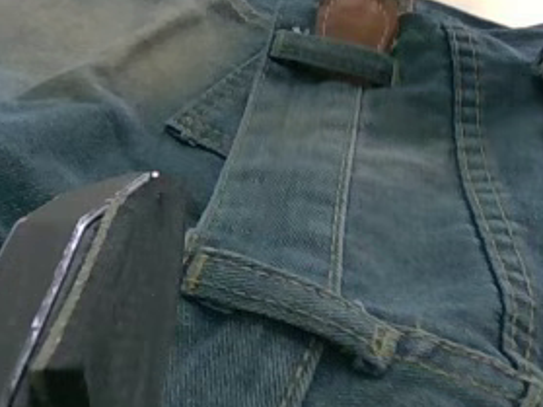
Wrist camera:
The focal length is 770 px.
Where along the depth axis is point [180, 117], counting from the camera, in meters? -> 0.281 m
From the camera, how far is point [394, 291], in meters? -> 0.222 m
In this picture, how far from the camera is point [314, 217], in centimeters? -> 24.4 cm
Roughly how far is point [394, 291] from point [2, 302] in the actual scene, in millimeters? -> 168 mm
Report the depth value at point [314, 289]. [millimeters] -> 219 mm
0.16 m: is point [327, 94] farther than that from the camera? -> yes
